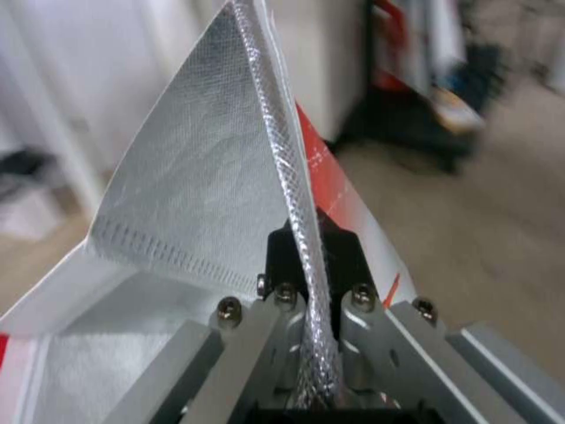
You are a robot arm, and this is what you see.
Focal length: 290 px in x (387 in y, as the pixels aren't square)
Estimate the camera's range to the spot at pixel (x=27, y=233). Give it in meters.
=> 1.010 m
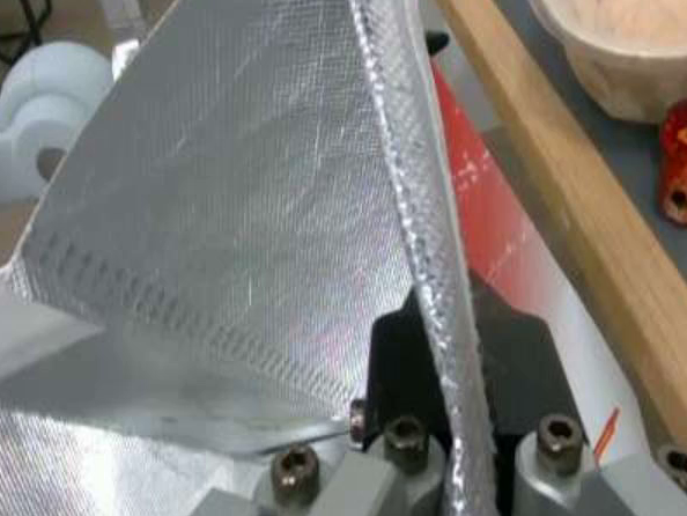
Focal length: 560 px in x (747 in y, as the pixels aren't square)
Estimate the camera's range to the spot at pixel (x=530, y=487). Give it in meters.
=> 0.087 m
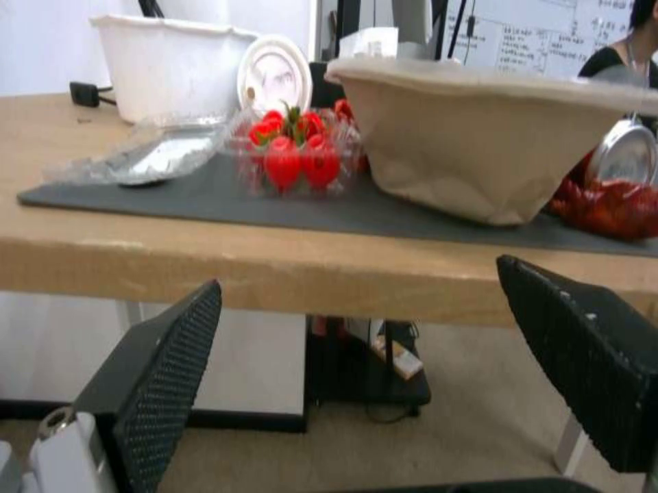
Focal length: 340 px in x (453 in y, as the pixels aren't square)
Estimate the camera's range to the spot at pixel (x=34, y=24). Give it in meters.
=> 0.692 m
